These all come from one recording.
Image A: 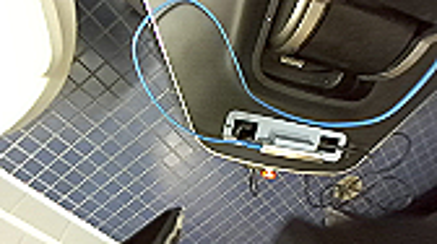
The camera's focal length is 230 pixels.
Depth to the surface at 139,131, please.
71.8 cm
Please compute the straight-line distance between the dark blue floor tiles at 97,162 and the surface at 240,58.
60.0 cm
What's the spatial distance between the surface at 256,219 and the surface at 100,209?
59.1 cm
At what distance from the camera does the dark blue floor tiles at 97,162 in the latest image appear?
73.2 cm
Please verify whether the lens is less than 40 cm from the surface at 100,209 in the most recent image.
no
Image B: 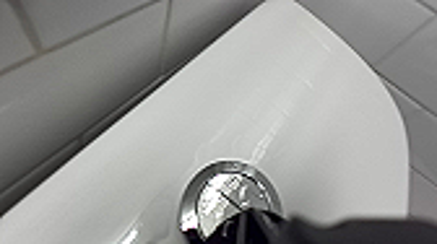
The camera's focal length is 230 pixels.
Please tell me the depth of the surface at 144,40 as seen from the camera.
18.9 cm
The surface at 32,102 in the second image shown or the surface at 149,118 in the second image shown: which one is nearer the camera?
the surface at 32,102 in the second image shown
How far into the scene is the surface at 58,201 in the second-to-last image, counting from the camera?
76.4 cm
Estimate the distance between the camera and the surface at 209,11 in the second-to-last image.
31.8 cm
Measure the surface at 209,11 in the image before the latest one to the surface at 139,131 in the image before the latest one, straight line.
49.0 cm
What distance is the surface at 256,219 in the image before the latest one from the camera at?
95.0 cm
